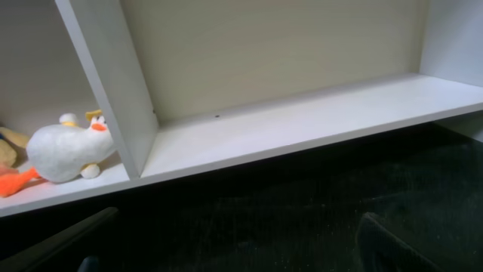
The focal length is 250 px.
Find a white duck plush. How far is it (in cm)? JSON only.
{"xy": [68, 148], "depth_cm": 30.8}
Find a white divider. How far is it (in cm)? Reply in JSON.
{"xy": [93, 17], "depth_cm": 27.1}
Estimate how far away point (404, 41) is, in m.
0.477
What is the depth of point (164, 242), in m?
0.322
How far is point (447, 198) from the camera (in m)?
0.305
